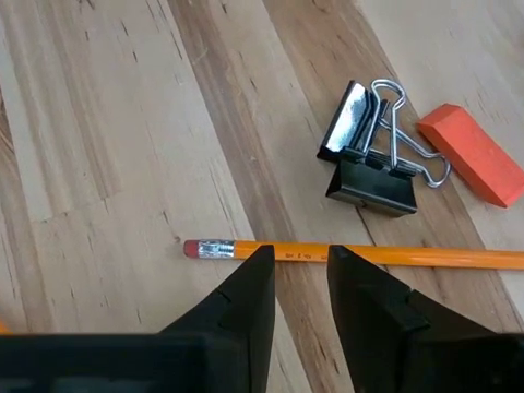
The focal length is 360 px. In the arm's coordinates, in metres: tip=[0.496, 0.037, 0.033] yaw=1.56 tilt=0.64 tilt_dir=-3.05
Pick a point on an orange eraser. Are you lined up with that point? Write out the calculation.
Orange eraser: at (498, 180)
Going straight down, the gripper lands at: (307, 270)
Error right in the picture ≈ 0.080 m
Error up in the picture ≈ 0.036 m
Picture right, in the arm's axes = (cos(yaw), sin(yaw)) = (cos(1.56), sin(1.56)) = (0.011, 1.000)
Picture up, in the arm's axes = (-sin(yaw), cos(yaw)) = (-1.000, 0.011)
Move = error right × picture right + error up × picture up = 0.080 × (0.011, 1.000) + 0.036 × (-1.000, 0.011) = (-0.035, 0.080) m
New position = tip + move = (0.496, 0.037) + (-0.035, 0.080) = (0.461, 0.117) m
Distance to move = √((-0.035)² + 0.080²) = 0.087 m
Lined up (within 0.02 m)? 0.087 ≥ 0.02, so no
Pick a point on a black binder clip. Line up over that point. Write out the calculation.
Black binder clip: at (373, 174)
Going straight down, the gripper lands at: (307, 270)
Error right in the picture ≈ 0.028 m
Error up in the picture ≈ 0.036 m
Picture right, in the arm's axes = (cos(yaw), sin(yaw)) = (cos(1.56), sin(1.56)) = (0.011, 1.000)
Picture up, in the arm's axes = (-sin(yaw), cos(yaw)) = (-1.000, 0.011)
Move = error right × picture right + error up × picture up = 0.028 × (0.011, 1.000) + 0.036 × (-1.000, 0.011) = (-0.036, 0.028) m
New position = tip + move = (0.496, 0.037) + (-0.036, 0.028) = (0.460, 0.065) m
Distance to move = √((-0.036)² + 0.028²) = 0.046 m
Lined up before moving (within 0.02 m)? 0.046 ≥ 0.02, so no
